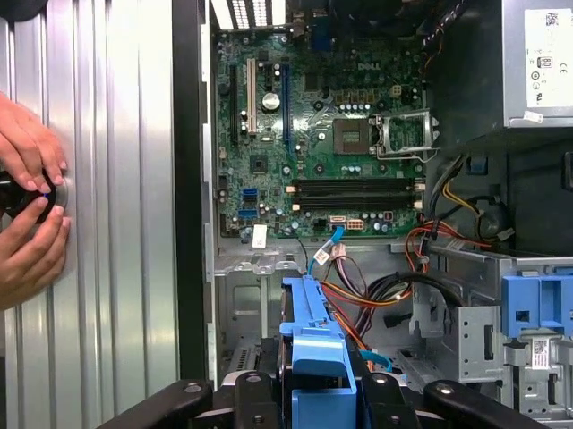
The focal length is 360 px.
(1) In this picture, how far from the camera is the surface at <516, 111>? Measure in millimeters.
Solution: 279 mm
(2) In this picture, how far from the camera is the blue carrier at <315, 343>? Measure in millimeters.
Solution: 122 mm
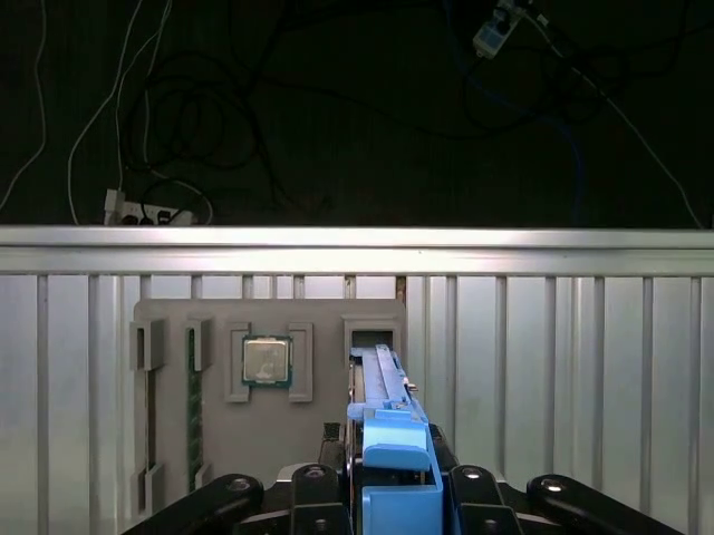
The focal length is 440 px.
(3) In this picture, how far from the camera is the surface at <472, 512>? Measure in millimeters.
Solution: 92 mm
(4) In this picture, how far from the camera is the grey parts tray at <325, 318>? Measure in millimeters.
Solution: 337 mm
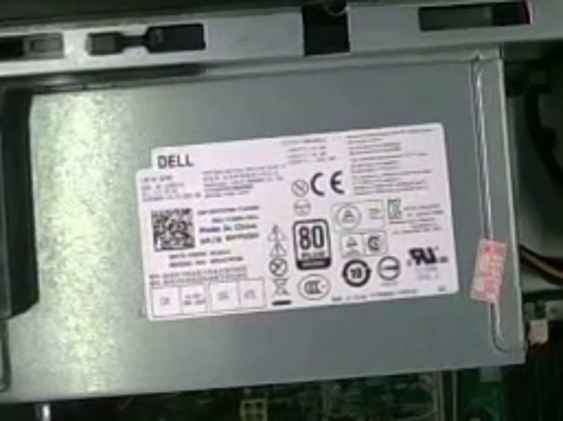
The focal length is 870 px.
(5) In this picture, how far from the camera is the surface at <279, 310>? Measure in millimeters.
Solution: 219 mm
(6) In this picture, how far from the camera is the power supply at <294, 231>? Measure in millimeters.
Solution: 217 mm
